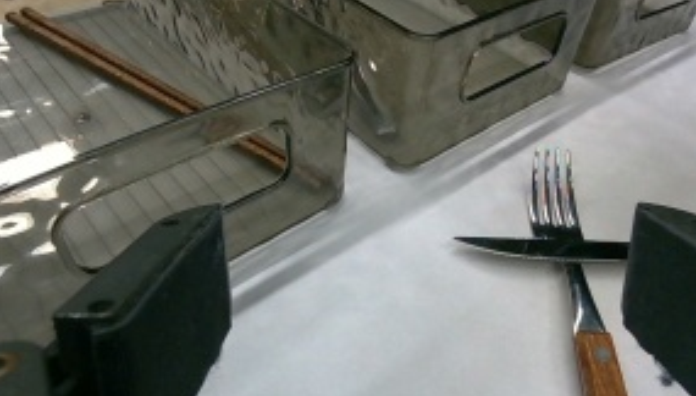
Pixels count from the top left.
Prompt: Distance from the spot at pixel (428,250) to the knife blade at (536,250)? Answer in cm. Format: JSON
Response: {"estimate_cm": 4.8}

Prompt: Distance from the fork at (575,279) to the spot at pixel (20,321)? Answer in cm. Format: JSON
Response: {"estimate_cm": 20.2}

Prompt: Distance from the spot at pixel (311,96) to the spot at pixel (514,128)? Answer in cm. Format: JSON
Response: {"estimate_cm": 15.5}

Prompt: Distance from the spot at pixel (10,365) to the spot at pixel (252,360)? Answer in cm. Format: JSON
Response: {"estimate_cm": 13.6}

